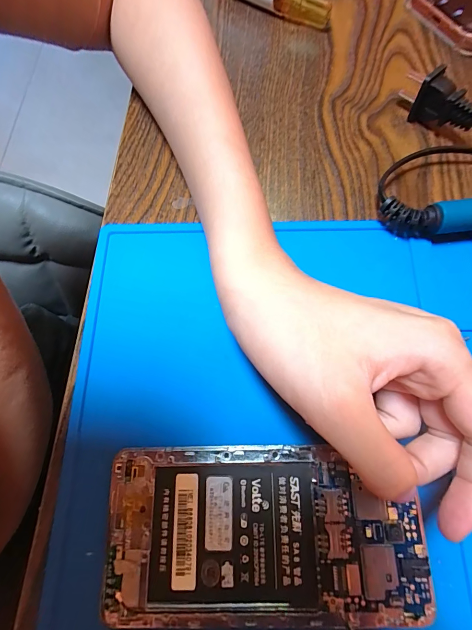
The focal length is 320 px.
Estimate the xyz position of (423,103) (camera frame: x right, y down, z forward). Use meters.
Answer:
(0.118, -0.133, 0.203)

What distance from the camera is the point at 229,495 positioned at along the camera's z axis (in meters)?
0.149

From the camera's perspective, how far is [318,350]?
0.373 feet

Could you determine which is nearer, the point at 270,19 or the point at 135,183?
the point at 135,183

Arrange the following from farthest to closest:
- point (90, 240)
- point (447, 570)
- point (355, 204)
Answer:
point (90, 240) > point (355, 204) > point (447, 570)

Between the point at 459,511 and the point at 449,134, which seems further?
the point at 449,134

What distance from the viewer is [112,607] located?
0.449ft

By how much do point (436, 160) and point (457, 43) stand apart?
11.0cm

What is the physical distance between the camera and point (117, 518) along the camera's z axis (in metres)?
0.149

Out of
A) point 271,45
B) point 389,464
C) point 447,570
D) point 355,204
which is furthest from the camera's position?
point 271,45

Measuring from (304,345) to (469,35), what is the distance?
280mm

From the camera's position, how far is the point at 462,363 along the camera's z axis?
10.7cm

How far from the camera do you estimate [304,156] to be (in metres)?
0.216

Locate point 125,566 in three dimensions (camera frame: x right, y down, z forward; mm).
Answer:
(-49, 111, 142)

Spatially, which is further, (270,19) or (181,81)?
(270,19)

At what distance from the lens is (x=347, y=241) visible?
0.650ft

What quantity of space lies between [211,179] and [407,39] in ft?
0.724

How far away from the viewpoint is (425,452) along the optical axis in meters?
0.127

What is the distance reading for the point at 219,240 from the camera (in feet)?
0.474

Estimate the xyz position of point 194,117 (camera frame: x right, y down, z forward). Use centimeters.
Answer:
(-2.1, -9.8, 16.3)

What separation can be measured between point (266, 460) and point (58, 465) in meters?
0.105

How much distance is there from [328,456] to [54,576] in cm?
13.6

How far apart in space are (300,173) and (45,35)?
0.581 ft
